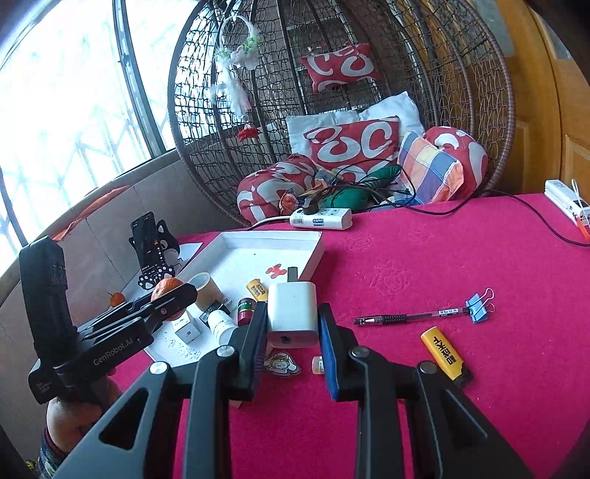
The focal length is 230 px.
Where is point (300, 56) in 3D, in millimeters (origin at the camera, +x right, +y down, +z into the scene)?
(34, -857, 745)

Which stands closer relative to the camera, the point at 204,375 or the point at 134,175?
the point at 204,375

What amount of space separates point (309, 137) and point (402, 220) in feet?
1.948

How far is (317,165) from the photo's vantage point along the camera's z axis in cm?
82.0

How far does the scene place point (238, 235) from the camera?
19.35 inches

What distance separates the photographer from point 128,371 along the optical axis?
0.281 metres

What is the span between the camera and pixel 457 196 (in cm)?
38.5

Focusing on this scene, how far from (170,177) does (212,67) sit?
44.6cm

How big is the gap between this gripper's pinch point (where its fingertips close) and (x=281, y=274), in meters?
0.261

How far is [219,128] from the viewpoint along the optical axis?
0.717 m

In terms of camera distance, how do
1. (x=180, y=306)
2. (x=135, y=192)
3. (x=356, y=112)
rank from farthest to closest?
1. (x=356, y=112)
2. (x=135, y=192)
3. (x=180, y=306)

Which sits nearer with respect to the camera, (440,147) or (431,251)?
(431,251)

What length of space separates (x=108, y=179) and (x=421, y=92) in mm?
1278

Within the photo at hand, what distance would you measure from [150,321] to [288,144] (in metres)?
0.947

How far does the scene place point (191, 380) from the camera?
6.3 centimetres

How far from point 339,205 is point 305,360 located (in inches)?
16.54

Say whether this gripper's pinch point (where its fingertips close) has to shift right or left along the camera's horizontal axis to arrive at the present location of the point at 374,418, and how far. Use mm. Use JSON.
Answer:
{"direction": "right", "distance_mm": 20}

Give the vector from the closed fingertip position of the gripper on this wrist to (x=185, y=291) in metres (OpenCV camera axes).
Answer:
(-0.093, 0.000, 0.049)

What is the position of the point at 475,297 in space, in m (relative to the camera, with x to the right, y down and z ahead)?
(0.222, 0.059, 0.206)

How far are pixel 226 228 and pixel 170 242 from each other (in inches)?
17.91

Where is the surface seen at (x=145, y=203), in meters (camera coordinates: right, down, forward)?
(-0.476, -0.145, 0.611)

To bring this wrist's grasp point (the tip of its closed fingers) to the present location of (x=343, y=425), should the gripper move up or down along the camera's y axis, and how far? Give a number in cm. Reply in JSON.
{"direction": "down", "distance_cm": 13.5}

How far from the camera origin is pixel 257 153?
85.2 cm

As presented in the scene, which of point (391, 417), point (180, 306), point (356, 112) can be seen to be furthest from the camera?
point (356, 112)

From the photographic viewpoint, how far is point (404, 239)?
1.184ft

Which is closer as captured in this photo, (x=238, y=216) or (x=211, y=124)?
(x=238, y=216)

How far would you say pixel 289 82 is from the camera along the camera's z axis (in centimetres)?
83.8
